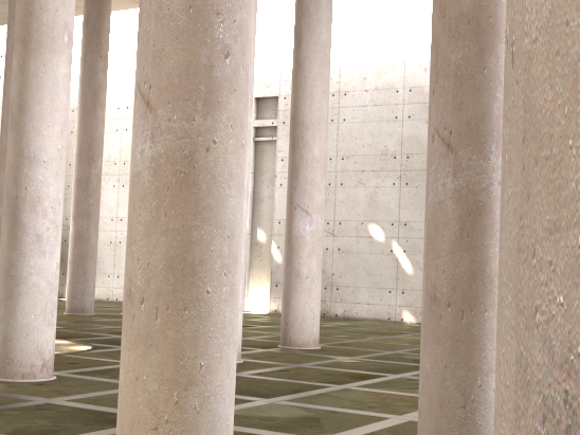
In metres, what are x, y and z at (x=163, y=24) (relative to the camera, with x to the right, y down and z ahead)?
(-0.85, -1.30, 6.36)

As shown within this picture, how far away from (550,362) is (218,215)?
4.79 meters

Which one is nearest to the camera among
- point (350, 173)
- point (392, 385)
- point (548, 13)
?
point (548, 13)

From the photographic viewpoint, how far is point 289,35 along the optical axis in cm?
3184

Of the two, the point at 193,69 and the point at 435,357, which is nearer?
the point at 193,69

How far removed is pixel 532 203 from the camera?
68.3 inches

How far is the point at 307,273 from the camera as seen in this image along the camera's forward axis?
1910 centimetres

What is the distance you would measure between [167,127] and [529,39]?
472cm

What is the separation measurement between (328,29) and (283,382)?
28.5 ft

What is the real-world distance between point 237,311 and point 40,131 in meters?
7.30

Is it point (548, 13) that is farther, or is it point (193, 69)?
point (193, 69)

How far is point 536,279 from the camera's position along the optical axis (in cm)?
171

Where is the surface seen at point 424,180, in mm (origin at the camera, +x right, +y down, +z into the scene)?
(4174, -1145, 28833)

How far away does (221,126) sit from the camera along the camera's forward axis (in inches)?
251

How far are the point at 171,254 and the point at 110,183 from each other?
30.1 metres

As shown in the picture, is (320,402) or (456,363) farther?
(320,402)

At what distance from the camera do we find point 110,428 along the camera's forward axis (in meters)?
9.57

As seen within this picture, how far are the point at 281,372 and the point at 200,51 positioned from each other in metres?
9.30

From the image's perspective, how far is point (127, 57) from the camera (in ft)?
117

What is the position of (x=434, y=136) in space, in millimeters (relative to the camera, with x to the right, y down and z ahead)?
(1237, -698, 7976)

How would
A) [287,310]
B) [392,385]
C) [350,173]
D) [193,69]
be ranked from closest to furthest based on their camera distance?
[193,69], [392,385], [287,310], [350,173]

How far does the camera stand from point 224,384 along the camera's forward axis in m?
6.40

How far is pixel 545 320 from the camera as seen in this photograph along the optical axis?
1.68m
